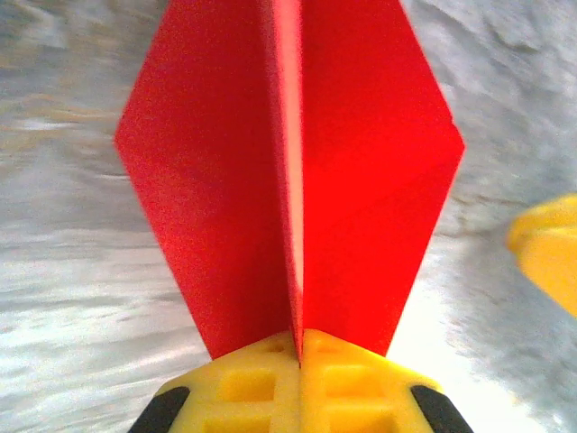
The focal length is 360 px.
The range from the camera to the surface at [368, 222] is 10.7 centimeters.
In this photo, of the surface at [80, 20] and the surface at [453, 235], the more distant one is the surface at [453, 235].
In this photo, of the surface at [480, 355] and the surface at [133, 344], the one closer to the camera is the surface at [133, 344].
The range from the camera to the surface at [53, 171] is 9.1 centimeters.
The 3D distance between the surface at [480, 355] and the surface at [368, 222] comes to 12.7 centimeters.
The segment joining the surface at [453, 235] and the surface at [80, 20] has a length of 15.7 centimeters.
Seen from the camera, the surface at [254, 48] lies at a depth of 9.3 centimeters.
